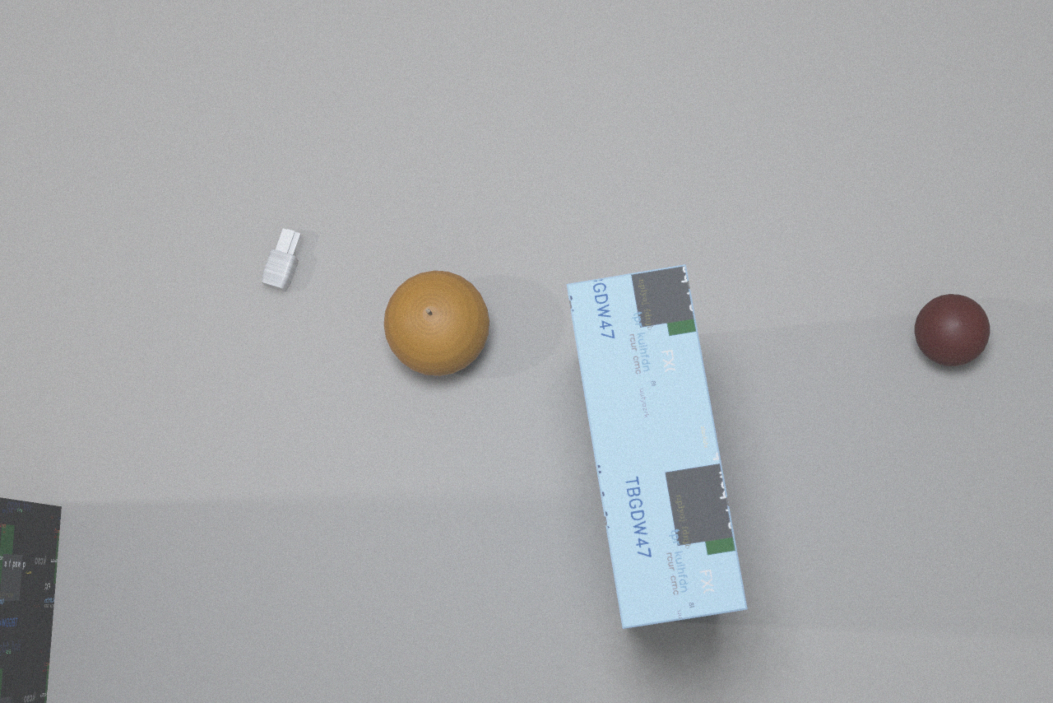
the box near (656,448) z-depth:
25.9 in
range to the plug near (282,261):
34.4 in
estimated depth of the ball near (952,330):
32.0 in
